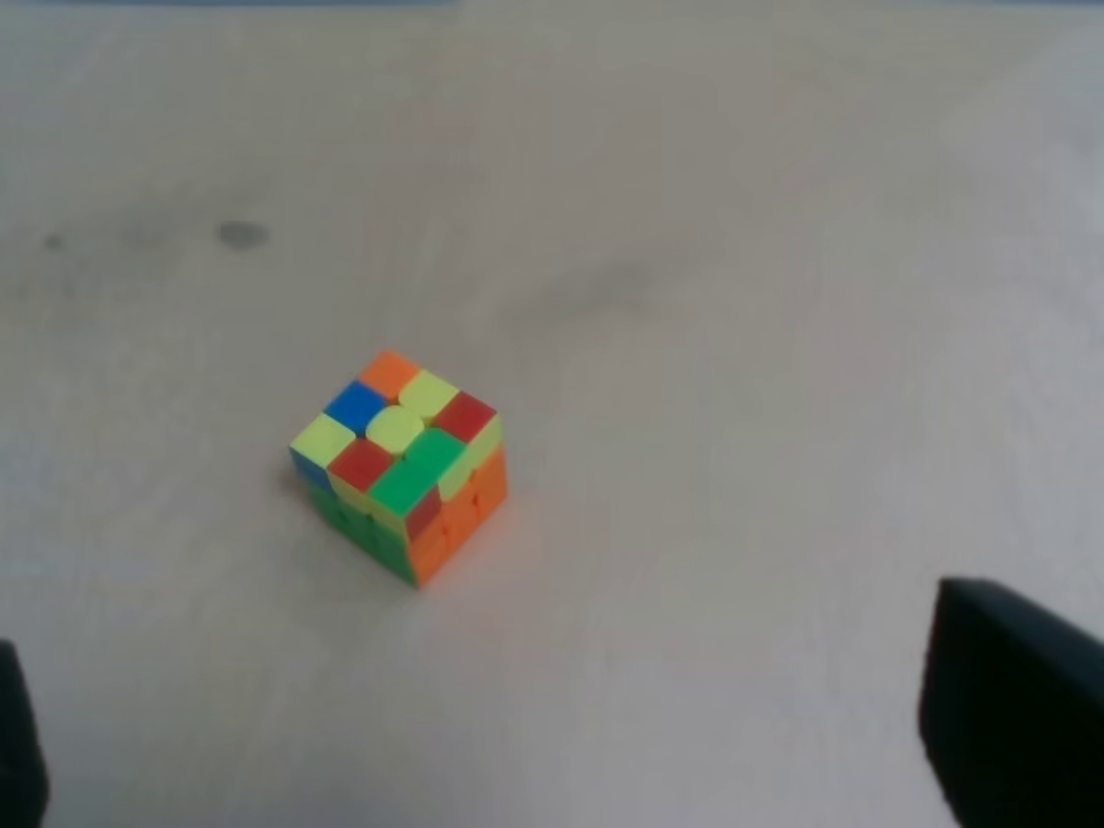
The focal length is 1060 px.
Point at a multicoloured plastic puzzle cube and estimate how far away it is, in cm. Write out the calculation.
Pixel: (401, 461)
Endpoints: (336, 395), (477, 527)
Size in the image = sqrt((477 - 336)^2 + (527 - 395)^2) = 193 px
Actual size ≈ 7.5 cm
Depth = focal length * actual size / size in the image = 1060 * 7.5 / 193 = 41.2 cm
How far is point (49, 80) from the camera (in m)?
0.592
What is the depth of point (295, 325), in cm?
48.6
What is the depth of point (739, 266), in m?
0.501
